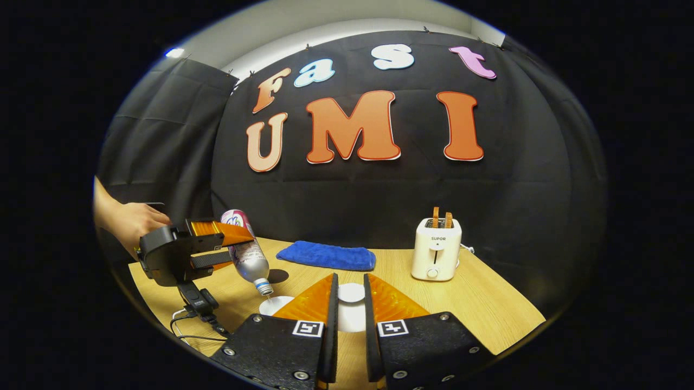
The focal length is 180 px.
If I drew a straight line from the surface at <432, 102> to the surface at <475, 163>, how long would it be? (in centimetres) 28.3 cm.
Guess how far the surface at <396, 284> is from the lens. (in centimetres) 39.1 cm.
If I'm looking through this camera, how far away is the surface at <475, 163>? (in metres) 0.448 m.
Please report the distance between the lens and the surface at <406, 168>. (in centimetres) 55.5 cm.
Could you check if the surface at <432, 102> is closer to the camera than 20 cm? No.
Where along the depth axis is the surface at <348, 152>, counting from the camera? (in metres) 0.621 m.
